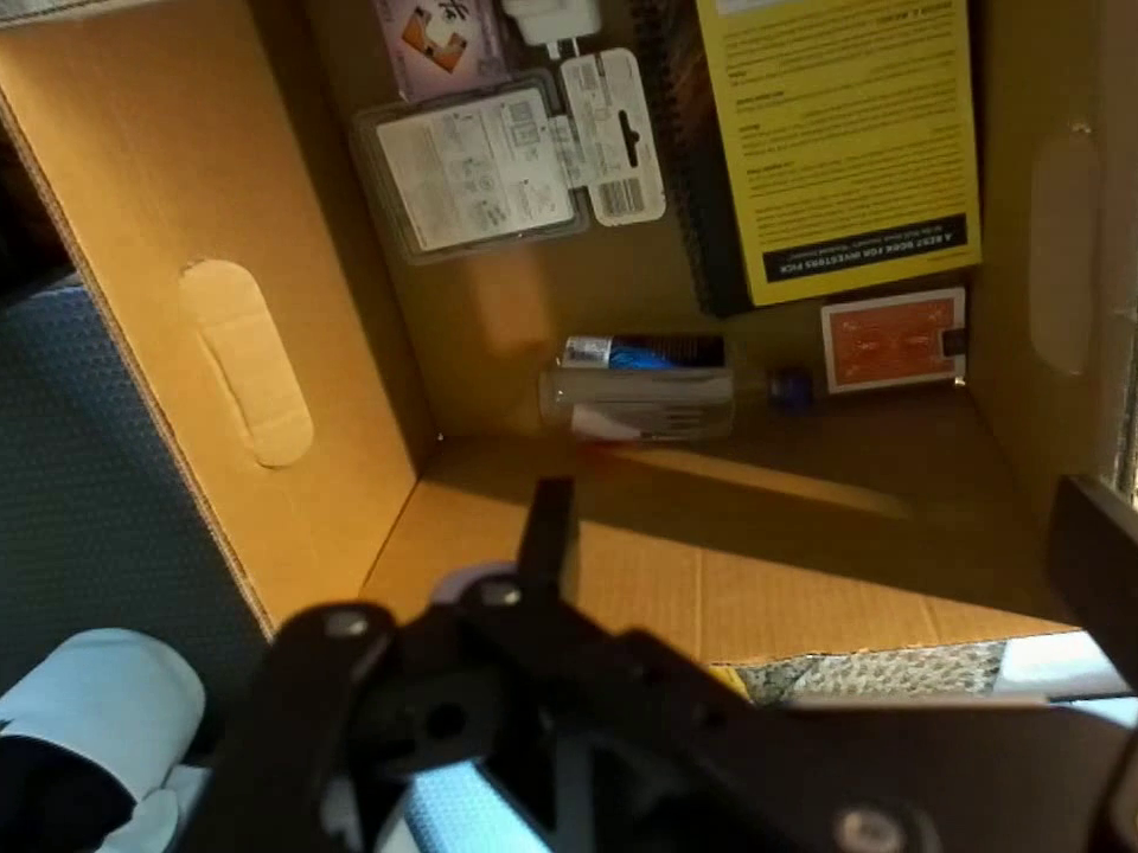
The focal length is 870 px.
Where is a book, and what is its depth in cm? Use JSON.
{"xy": [807, 93], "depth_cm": 48.2}
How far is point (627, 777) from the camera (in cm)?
9.2
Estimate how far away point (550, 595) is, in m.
0.12
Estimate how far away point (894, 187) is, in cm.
50.2
